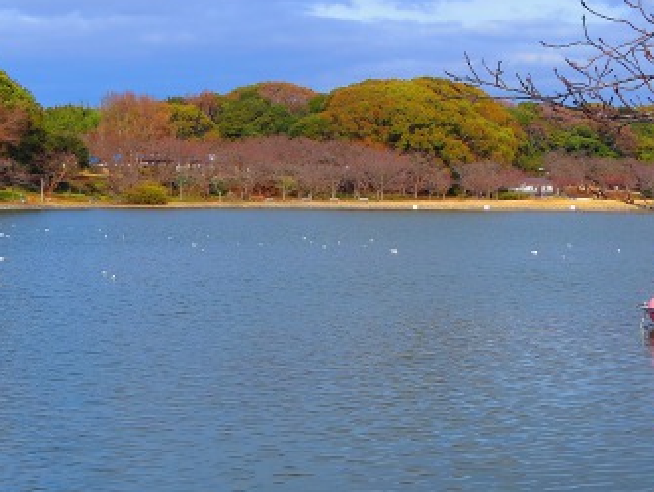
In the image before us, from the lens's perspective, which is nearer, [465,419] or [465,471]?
[465,471]

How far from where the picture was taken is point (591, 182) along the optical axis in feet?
24.9

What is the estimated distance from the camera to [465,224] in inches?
2944

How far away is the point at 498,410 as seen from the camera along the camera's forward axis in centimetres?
1815

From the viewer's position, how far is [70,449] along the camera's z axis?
15622 mm

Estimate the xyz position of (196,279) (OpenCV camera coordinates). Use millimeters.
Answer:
(-3546, 915, 38532)

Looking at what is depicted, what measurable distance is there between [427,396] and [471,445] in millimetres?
3458

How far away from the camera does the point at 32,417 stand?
17555 mm

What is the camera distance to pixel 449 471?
14.5 metres

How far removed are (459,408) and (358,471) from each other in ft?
13.4

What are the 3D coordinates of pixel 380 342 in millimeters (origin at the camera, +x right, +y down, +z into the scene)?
(958, 1732, 25122)

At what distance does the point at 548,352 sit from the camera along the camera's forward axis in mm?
23680

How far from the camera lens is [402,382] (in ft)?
67.0

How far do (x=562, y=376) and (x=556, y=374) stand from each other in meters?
0.20

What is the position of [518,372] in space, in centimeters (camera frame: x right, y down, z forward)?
(294, 194, 2145)

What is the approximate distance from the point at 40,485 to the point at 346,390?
6.47 m

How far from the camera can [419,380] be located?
67.7 feet

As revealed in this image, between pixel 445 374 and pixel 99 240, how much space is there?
37.7 meters

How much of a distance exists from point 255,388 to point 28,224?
52084mm
